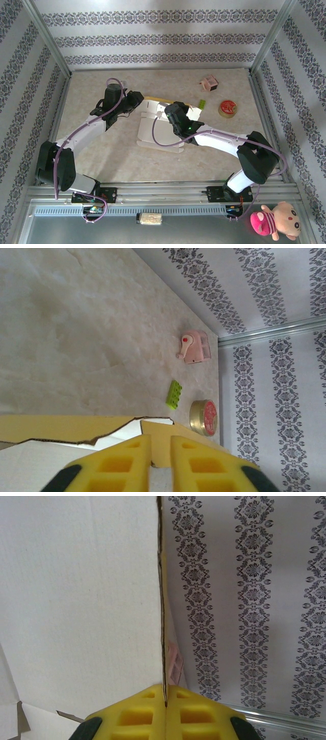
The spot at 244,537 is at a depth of 41.3 centimeters.
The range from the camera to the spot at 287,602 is 44.3 centimeters.
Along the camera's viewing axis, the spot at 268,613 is 47.2 centimeters out.
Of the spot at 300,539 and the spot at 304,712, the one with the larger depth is the spot at 304,712.
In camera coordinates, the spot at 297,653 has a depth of 49.1 centimeters.
